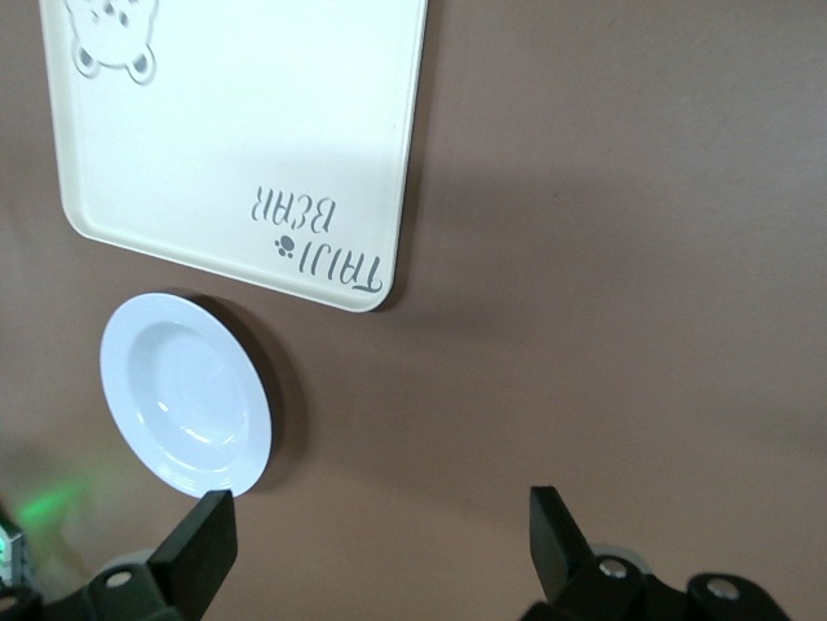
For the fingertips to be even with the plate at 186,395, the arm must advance 344 mm.
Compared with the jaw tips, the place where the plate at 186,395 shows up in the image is higher.
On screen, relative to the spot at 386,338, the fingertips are lower.
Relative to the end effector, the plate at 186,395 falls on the left.
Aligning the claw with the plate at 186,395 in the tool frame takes 222 mm to the left and 65 mm down.
